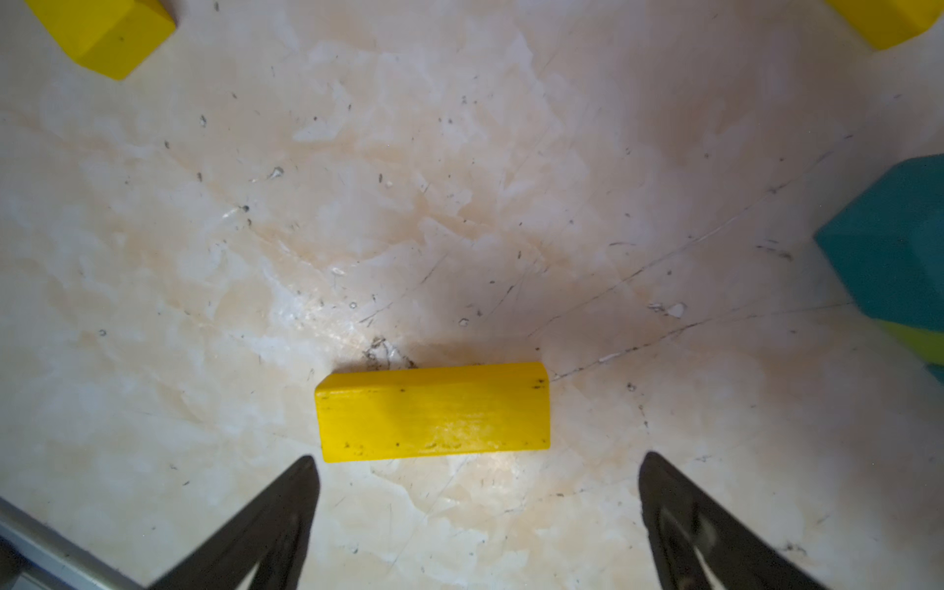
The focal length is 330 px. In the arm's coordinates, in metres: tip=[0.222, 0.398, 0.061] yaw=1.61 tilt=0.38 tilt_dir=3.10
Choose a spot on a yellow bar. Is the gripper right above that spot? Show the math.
Yellow bar: pixel (418, 412)
Spot straight below the gripper: (472, 422)
Offset right in the image ≈ -0.021 m
Offset up in the image ≈ 0.004 m
Image right, in the arm's axes = (cos(yaw), sin(yaw)) = (cos(1.61), sin(1.61)) = (-0.039, 0.999)
Image up, in the arm's axes = (-sin(yaw), cos(yaw)) = (-0.999, -0.039)
Move = offset right × image right + offset up × image up = -0.021 × (-0.039, 0.999) + 0.004 × (-0.999, -0.039) = (-0.003, -0.021) m
Target = tip + move = (0.222, 0.398) + (-0.003, -0.021) = (0.219, 0.377) m
Distance to move = √((-0.003)² + (-0.021)²) = 0.021 m
Lined up (within 0.02 m)? 0.021 ≥ 0.02, so no
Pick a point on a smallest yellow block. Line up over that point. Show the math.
Smallest yellow block: pixel (106, 33)
Spot straight below the gripper: (472, 422)
Offset right in the image ≈ -0.120 m
Offset up in the image ≈ 0.125 m
Image right, in the arm's axes = (cos(yaw), sin(yaw)) = (cos(1.61), sin(1.61)) = (-0.039, 0.999)
Image up, in the arm's axes = (-sin(yaw), cos(yaw)) = (-0.999, -0.039)
Move = offset right × image right + offset up × image up = -0.120 × (-0.039, 0.999) + 0.125 × (-0.999, -0.039) = (-0.120, -0.125) m
Target = tip + move = (0.222, 0.398) + (-0.120, -0.125) = (0.102, 0.273) m
Distance to move = √((-0.120)² + (-0.125)²) = 0.173 m
Lined up to begin with (within 0.02 m)? 0.173 ≥ 0.02, so no
